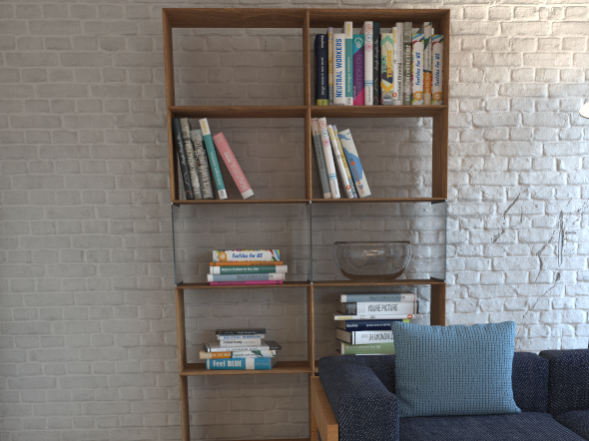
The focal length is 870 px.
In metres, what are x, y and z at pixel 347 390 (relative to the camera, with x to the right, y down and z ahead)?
(0.18, 0.58, 2.95)

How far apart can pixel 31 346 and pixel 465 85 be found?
2.64 metres

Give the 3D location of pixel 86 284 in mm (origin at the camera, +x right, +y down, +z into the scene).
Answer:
(-1089, 339, 4627)

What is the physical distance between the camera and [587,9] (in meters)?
4.75

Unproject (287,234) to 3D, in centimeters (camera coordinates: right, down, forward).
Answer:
(-4, 8, 467)

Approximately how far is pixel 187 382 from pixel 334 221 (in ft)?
3.77

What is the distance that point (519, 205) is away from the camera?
4.72m

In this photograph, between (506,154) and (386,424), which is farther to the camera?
(506,154)

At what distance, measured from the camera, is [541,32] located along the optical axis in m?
4.74

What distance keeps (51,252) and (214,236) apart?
845mm

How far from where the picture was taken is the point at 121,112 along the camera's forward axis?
4.65 metres

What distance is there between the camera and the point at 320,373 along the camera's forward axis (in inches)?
142

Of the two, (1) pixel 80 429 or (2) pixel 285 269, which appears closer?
(2) pixel 285 269

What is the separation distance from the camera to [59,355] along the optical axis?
182 inches

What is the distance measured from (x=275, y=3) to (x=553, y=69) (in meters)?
1.46

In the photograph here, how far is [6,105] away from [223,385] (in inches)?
69.9

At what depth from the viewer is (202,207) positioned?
183 inches

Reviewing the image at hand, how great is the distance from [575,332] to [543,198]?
751 millimetres

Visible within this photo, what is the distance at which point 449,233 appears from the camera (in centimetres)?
470

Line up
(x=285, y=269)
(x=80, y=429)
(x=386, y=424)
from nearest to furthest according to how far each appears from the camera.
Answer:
(x=386, y=424), (x=285, y=269), (x=80, y=429)

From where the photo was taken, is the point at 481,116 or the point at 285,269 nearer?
the point at 285,269

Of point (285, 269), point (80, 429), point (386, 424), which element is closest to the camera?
point (386, 424)

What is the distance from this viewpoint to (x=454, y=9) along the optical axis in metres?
4.72
